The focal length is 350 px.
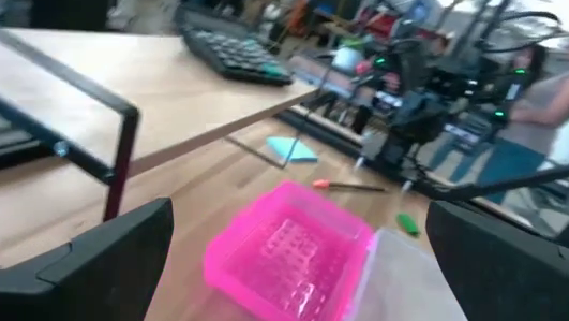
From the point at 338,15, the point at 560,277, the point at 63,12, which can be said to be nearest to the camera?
the point at 560,277

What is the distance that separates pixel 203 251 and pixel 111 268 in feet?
0.967

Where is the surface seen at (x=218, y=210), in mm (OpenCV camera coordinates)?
(-80, 61, 418)

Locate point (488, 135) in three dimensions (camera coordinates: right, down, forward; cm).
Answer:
(30.5, -3.7, 52.3)

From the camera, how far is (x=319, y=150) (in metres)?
0.709

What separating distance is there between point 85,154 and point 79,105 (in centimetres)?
6.4

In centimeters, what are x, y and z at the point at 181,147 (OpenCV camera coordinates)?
(-6.9, -0.9, 22.9)

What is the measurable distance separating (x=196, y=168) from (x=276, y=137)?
0.232m

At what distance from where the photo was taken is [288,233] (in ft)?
1.378

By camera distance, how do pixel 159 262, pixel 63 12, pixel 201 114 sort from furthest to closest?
pixel 63 12 → pixel 201 114 → pixel 159 262

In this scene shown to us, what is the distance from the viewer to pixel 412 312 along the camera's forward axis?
386 mm

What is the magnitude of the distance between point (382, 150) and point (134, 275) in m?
0.705

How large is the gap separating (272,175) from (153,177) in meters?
0.184

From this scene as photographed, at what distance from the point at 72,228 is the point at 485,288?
341 millimetres

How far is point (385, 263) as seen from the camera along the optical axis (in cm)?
44.6

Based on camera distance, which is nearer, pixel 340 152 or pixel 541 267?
pixel 541 267

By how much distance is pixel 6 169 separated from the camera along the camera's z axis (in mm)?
343

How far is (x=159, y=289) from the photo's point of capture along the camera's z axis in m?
0.299

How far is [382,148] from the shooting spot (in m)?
0.742

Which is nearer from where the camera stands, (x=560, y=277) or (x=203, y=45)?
(x=560, y=277)

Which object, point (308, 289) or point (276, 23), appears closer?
point (308, 289)

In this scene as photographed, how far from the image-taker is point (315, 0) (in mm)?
3629

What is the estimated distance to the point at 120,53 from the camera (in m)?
0.337
